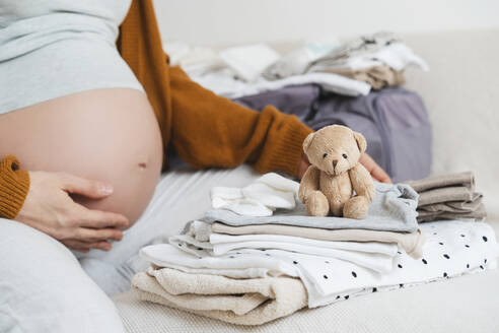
Q: How long is the beige folded clothing at (333, 235) in reality?
a) 248 mm
b) 348 mm
c) 126 mm
d) 177 mm
A: a) 248 mm
Q: What's your best estimate of how long the folded gray garment at (377, 216) is?
a) 257 mm
b) 439 mm
A: a) 257 mm
Q: Can you measure the folded beige knit blanket at (223, 295) to the folded white garment at (301, 245)?
a) 109 mm
b) 219 mm
A: a) 109 mm
Q: how far is it the beige folded clothing at (333, 235) to the folded gray garment at (377, 216)
a) 72 mm
b) 140 mm
c) 37 mm
A: a) 72 mm
